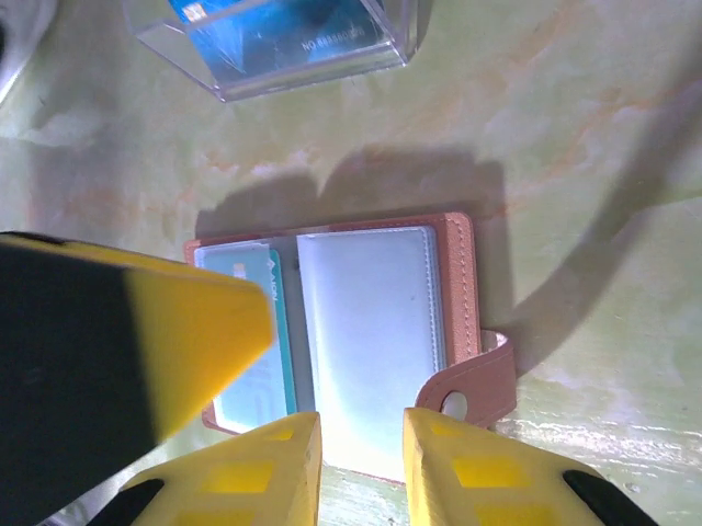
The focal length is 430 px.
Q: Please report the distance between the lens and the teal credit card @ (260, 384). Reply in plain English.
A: About 198 mm.
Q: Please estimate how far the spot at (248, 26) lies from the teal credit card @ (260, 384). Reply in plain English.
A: I get 151 mm.
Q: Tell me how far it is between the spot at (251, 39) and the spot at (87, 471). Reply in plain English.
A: It's about 156 mm.
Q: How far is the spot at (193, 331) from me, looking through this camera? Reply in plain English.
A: Around 91 mm.
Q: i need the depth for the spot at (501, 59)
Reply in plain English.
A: The spot at (501, 59) sits about 133 mm away.
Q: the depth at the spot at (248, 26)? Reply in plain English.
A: Maybe 163 mm.
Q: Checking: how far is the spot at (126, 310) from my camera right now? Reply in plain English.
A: That's 82 mm.
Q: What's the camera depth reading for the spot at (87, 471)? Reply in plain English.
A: Depth: 79 mm.
